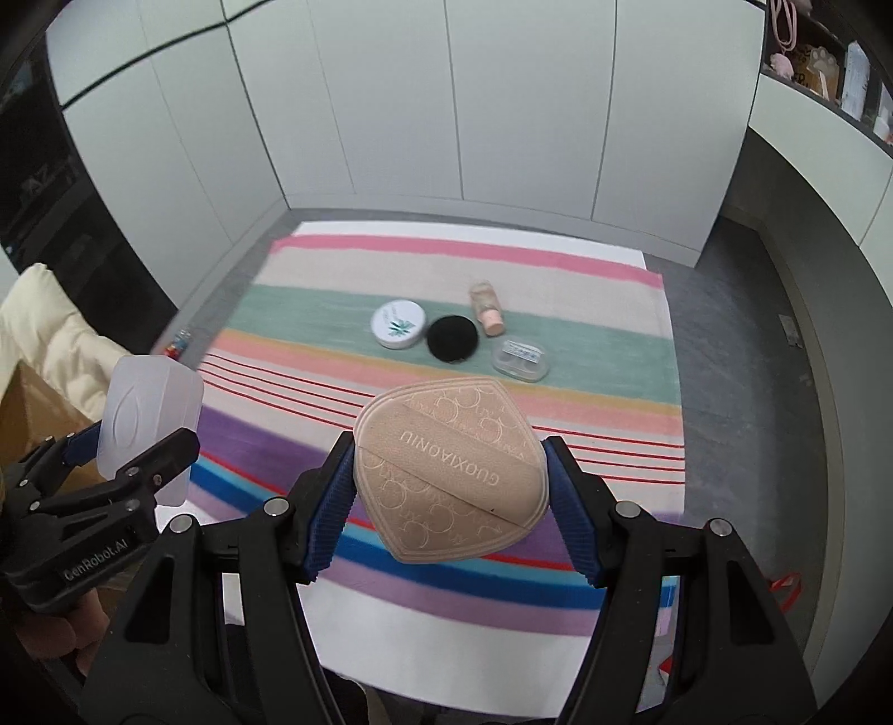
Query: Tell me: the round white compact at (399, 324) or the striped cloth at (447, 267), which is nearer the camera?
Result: round white compact
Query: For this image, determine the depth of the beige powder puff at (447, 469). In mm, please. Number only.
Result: 104
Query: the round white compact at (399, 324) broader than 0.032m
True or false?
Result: True.
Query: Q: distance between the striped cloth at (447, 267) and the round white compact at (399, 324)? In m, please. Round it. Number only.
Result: 0.11
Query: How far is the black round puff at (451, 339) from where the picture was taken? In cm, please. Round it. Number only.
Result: 35
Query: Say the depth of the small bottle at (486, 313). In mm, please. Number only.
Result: 345
